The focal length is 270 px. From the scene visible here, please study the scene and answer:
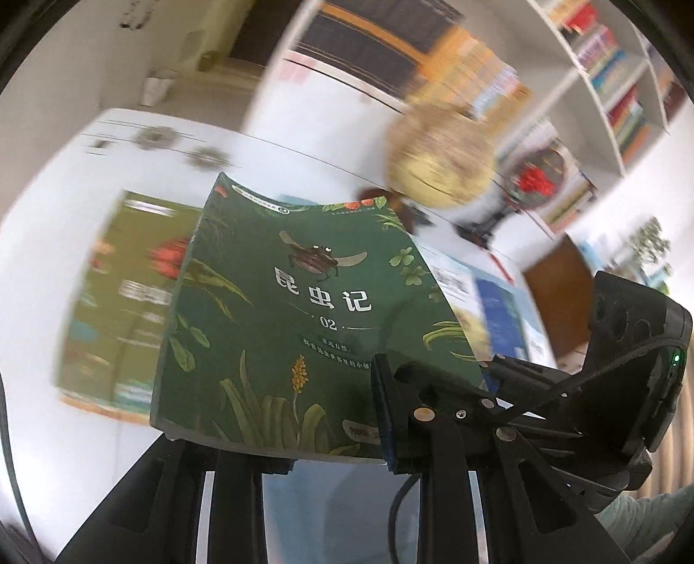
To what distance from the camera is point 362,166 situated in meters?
0.527

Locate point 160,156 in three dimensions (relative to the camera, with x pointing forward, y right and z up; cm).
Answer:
(30.4, -27.5, 18.9)

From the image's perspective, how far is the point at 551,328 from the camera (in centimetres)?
72.2

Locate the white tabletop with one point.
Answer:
[55, 218]

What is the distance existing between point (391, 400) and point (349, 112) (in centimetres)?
48.3

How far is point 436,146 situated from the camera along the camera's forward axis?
12.74 inches

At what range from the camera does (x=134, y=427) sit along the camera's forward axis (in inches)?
5.67

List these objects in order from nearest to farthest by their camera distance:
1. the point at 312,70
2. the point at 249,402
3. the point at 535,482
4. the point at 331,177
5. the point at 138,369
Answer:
the point at 535,482 < the point at 249,402 < the point at 138,369 < the point at 312,70 < the point at 331,177

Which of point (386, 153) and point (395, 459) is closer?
point (395, 459)

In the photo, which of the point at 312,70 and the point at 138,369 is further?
the point at 312,70

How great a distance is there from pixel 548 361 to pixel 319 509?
68.6 centimetres

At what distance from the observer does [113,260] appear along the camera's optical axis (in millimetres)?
175

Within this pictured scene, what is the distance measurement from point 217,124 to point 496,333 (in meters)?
0.659

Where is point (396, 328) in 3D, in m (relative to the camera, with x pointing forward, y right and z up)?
(0.150, 0.028, -0.026)

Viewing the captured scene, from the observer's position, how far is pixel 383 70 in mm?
368

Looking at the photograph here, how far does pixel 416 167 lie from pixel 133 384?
0.404 metres

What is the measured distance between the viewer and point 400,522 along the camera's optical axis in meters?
0.194

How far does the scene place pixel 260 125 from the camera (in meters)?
0.424
